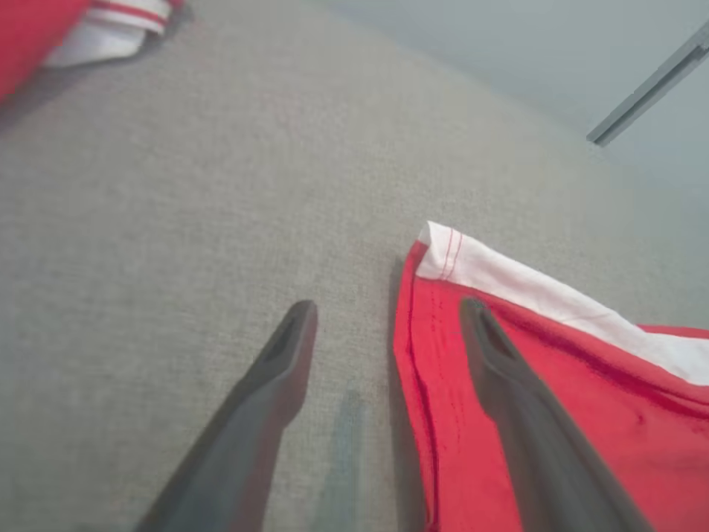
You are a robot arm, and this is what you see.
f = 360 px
### What distance separates the spot at pixel (147, 417) from the spot at pixel (0, 118)?
1: 3.1 cm
2: 5.2 cm
3: 8.7 cm
4: 14.5 cm
4: 14.5 cm

### Estimate the distance from the camera to the spot at pixel (361, 301).
1: 12.5 cm
2: 18.0 cm
2: 18.0 cm

### Can you tell how far the spot at pixel (147, 417) is from the camera?
1: 22.6 cm
2: 13.2 cm
3: 7.7 cm
4: 38.8 cm
2: 13.2 cm

### Which object, the spot at pixel (296, 445) or the spot at pixel (368, 175), has more distance to the camera?
1: the spot at pixel (296, 445)
2: the spot at pixel (368, 175)
2: the spot at pixel (368, 175)

### Which of these two is further from the camera: the spot at pixel (510, 123), the spot at pixel (0, 118)?
1: the spot at pixel (510, 123)
2: the spot at pixel (0, 118)
1: the spot at pixel (510, 123)

### In three-dimensional space, how far apart are the spot at pixel (510, 123) and the spot at pixel (626, 98)?
1: 57.5 cm
2: 32.3 cm
1: 57.5 cm

### What's the camera depth reading for the spot at pixel (626, 98)?
1: 69.7 cm
2: 27.8 cm
3: 44.1 cm
1: 69.7 cm

